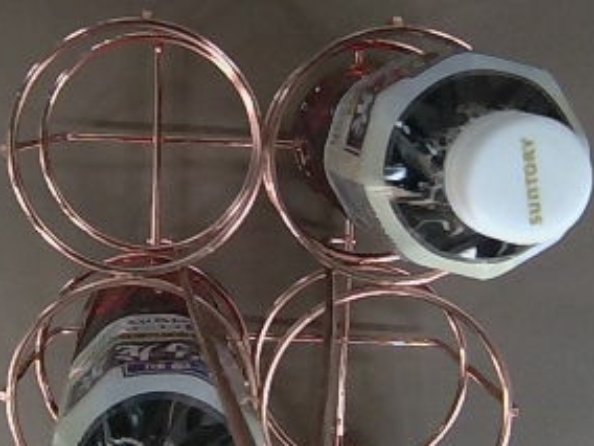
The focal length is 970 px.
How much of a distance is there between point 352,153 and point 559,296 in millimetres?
200

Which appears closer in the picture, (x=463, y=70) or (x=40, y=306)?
(x=463, y=70)

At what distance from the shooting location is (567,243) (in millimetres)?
455

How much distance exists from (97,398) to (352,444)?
0.702 ft

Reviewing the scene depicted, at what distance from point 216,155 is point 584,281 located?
177 mm

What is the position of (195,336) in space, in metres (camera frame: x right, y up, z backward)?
(-0.035, -0.039, -0.335)

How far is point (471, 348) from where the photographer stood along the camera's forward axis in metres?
0.461

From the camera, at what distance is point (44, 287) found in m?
0.450

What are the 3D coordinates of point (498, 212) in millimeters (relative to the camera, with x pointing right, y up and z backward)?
(49, 3, -246)

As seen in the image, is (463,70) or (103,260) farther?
(103,260)

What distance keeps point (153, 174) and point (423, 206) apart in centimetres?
20.1

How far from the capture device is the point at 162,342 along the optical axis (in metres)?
0.317

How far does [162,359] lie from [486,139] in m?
0.124

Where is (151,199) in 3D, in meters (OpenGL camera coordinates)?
(-0.067, 0.011, -0.446)

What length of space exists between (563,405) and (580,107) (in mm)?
137

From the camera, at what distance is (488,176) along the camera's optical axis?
24.5 centimetres

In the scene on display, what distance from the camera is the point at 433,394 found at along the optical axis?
0.462 meters

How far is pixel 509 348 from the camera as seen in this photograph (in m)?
0.461

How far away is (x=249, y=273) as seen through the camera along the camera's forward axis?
0.453m

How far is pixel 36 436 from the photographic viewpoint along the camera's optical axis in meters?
0.459
